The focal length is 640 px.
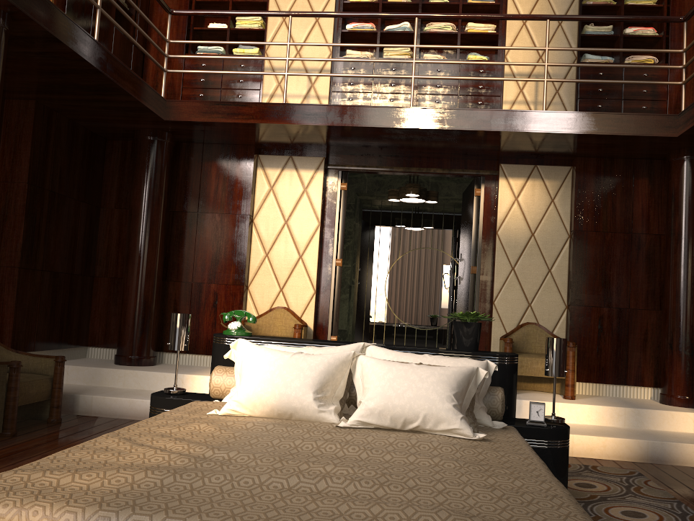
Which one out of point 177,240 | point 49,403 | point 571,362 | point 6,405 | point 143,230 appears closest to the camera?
point 6,405

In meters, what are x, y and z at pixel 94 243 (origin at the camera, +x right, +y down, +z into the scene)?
(-2.19, -0.15, 5.58)

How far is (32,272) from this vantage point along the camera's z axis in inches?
186

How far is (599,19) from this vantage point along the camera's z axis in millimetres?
4692

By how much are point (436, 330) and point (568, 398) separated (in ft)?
8.63

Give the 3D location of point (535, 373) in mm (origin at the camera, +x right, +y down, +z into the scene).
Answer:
(1413, 850, 4774)

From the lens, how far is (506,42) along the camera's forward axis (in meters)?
5.47

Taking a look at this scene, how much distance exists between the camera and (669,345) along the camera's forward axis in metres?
4.74

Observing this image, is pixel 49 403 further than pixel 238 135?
No

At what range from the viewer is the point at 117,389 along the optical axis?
4738 millimetres

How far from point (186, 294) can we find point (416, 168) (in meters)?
2.26

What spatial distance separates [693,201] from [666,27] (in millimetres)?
1920

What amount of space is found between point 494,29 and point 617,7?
105 cm

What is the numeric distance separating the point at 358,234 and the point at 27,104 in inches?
145

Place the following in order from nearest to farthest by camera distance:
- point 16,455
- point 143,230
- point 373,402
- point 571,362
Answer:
1. point 373,402
2. point 16,455
3. point 571,362
4. point 143,230

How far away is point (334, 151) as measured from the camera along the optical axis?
18.4ft

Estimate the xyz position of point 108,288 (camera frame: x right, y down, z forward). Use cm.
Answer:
(-208, 25, 559)

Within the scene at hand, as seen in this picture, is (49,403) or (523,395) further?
(523,395)

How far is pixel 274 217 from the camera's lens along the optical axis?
18.3 feet

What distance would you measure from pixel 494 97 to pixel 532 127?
0.96 m

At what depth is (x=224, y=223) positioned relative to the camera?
18.1 feet

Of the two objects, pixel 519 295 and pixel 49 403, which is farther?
pixel 519 295

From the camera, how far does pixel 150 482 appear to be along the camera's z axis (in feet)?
5.04
